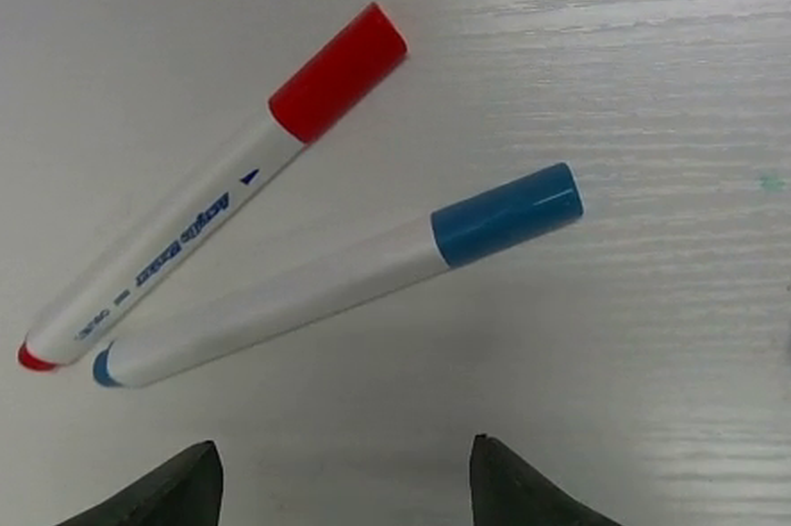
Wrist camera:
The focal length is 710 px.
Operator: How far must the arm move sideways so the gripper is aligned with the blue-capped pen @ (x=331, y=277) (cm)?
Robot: 0.3 cm left
